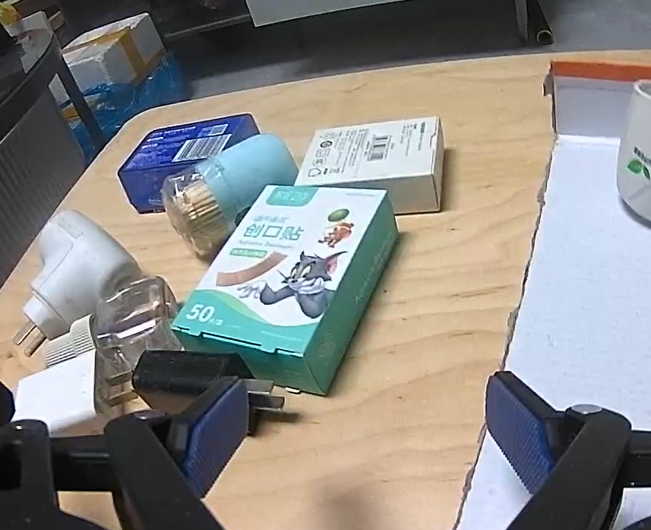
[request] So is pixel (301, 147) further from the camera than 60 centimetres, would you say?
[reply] no
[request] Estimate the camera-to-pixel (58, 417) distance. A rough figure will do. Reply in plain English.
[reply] Pixel (58, 417) appears at a camera distance of 23 centimetres.
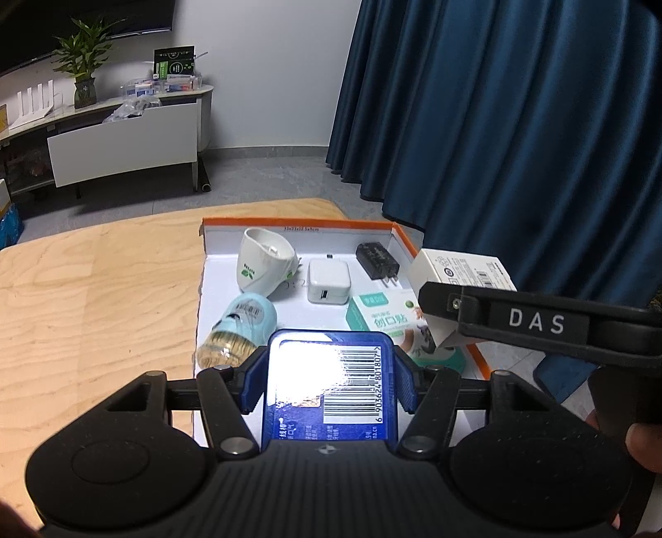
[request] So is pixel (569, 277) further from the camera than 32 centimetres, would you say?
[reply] yes
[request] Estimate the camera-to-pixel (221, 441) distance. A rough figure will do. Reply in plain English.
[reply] Pixel (221, 441) appears at a camera distance of 6 centimetres.
